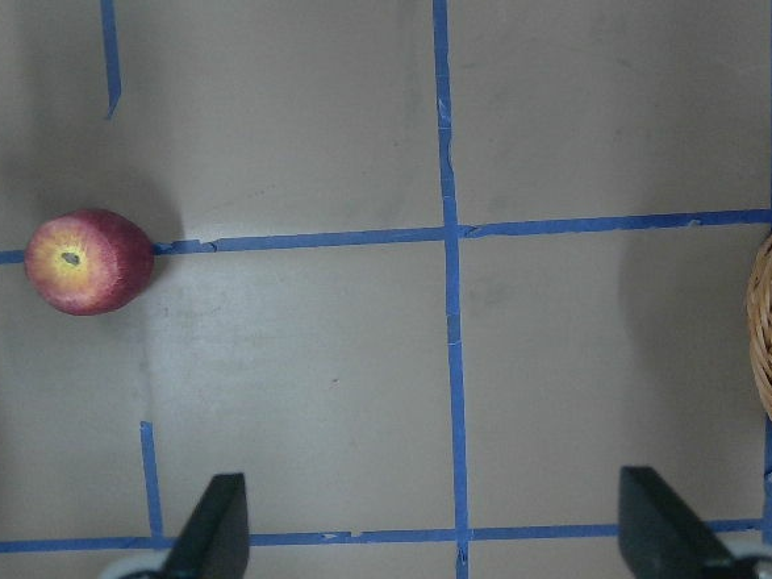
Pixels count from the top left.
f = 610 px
Operator: Where would the apple land, top or bottom, once the image is given a quarter-turn clockwise?
A) top B) bottom
Robot: A) top
Operator: From the camera's view, which way, right or left, would the gripper need to slide to meet the apple?
A) right B) left
Robot: B) left
